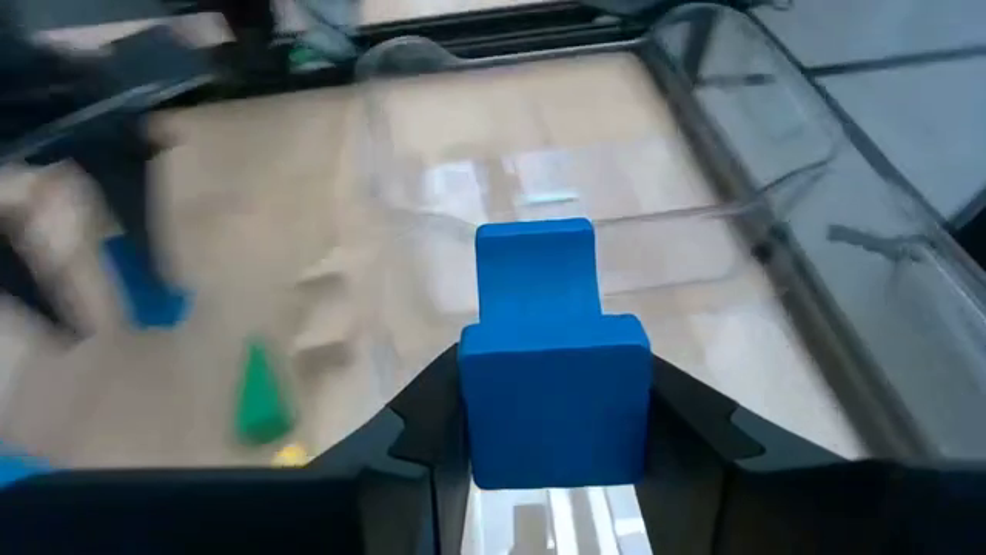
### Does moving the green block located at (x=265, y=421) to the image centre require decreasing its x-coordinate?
no

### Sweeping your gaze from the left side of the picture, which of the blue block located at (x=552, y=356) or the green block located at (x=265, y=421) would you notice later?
the blue block

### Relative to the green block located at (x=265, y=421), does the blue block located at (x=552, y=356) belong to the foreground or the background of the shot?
the foreground

